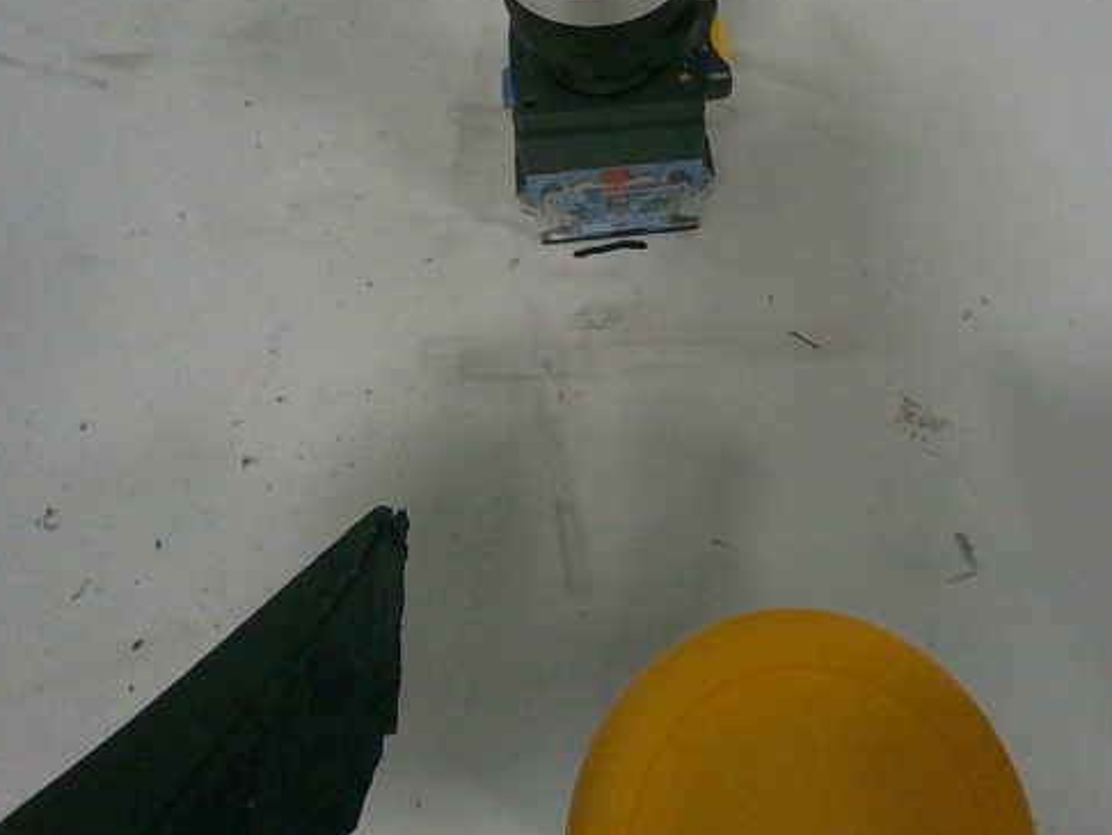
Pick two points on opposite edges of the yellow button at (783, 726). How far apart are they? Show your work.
True span ≈ 3.3 cm
Endpoints: (600, 726), (991, 726)
Span in pixels = 991 - 600 = 391 px
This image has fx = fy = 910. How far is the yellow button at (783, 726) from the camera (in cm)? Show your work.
Distance from the camera = focal length × true span / span in pixels = 910 × 3.3 / 391 = 7.7 cm
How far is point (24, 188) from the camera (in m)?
0.186
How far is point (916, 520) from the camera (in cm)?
15.9
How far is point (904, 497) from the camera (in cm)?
16.1
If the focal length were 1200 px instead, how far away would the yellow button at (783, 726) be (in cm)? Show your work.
Distance from the camera = focal length × true span / span in pixels = 1200 × 3.3 / 391 = 10.1 cm
